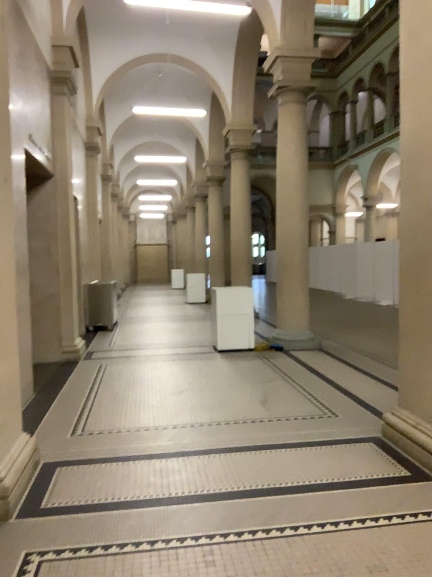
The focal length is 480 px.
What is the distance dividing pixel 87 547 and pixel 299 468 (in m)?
1.52

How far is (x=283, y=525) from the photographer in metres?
2.67

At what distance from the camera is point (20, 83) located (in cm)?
364

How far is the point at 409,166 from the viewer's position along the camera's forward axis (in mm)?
3615

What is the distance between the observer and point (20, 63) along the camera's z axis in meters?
3.64

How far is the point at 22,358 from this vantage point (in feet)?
11.5

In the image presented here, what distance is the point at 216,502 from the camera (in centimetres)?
294

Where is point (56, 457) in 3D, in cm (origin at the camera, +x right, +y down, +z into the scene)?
(-122, 129, 366)

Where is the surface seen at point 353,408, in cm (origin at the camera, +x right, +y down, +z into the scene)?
(130, 115, 461)

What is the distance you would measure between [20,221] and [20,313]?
639 mm

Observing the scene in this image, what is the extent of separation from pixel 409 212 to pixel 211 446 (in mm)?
2347

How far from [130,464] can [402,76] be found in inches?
138

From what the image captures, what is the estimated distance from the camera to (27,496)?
306 centimetres

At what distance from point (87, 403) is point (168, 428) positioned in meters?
1.11

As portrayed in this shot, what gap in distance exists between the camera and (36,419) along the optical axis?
175 inches

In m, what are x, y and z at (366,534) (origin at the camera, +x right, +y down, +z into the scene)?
(0.80, 1.32, 2.59)

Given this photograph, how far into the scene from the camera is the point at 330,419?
4.34 metres

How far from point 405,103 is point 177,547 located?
11.0ft
